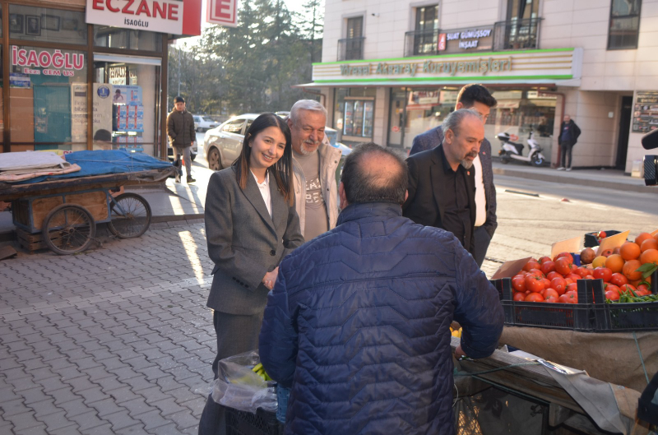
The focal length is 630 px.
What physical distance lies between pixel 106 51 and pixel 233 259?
32.9ft

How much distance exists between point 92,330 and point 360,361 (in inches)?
173

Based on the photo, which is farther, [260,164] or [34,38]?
[34,38]

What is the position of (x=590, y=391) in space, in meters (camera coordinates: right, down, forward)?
(1.10, 0.73, 2.64)

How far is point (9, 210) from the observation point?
28.8ft

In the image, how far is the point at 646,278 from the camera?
3438mm

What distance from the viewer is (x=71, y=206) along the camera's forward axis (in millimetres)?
8352

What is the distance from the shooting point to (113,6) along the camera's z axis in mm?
11727

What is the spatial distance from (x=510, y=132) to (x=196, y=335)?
74.0 feet

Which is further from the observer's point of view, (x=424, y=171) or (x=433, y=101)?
(x=433, y=101)

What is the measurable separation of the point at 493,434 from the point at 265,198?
1754 millimetres

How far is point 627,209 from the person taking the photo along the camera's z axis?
45.6 feet

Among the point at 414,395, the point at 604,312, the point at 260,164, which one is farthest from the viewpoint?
the point at 260,164

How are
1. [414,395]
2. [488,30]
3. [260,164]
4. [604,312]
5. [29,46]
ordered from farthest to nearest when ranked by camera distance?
[488,30] → [29,46] → [260,164] → [604,312] → [414,395]

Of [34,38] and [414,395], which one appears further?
[34,38]

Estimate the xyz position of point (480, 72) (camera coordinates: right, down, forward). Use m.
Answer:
(6.40, -6.11, 26.44)

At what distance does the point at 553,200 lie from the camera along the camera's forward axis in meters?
15.1

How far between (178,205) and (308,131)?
26.7 feet

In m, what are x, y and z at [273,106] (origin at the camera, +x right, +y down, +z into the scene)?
(-5.56, -11.12, 62.75)

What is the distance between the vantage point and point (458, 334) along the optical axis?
356cm

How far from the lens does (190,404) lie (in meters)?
4.35

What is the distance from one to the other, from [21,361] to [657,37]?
71.4 feet

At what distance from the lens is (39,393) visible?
446cm
